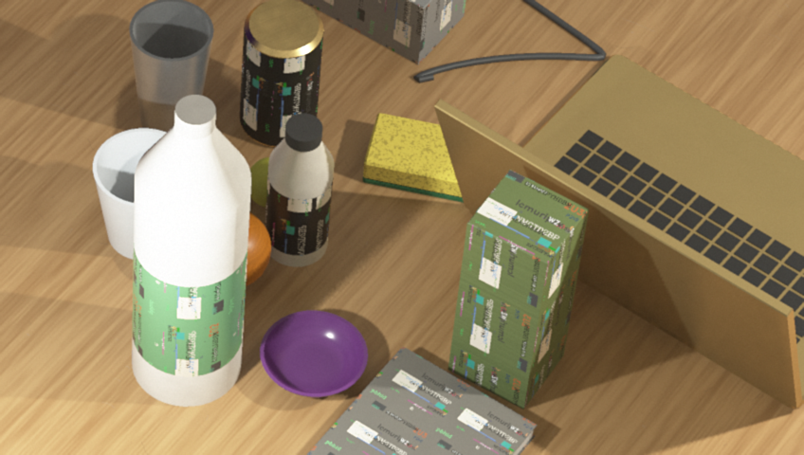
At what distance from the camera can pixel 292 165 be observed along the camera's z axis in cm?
284.0

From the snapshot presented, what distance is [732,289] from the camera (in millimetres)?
2702

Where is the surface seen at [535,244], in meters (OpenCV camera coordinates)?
(0.102, 0.013, 2.713)

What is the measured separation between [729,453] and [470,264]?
0.27 meters

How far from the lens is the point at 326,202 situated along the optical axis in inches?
113.38

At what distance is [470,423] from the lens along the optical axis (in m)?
2.82

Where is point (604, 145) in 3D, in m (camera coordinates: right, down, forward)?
(0.172, -0.070, 3.016)

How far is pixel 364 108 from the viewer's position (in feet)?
9.98

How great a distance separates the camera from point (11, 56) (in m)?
3.05

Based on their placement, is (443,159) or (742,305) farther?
(443,159)

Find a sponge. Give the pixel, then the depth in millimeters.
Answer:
[410,158], 2973 millimeters

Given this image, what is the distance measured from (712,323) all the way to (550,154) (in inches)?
10.61

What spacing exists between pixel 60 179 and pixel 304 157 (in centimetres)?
24.7

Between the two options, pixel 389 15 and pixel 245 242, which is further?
pixel 389 15

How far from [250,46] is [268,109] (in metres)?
0.07

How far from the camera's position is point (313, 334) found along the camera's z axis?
287.4cm

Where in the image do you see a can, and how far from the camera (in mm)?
(279, 67), 2923 mm

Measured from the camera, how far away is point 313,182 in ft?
9.34

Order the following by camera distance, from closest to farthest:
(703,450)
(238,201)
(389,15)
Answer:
(238,201)
(703,450)
(389,15)
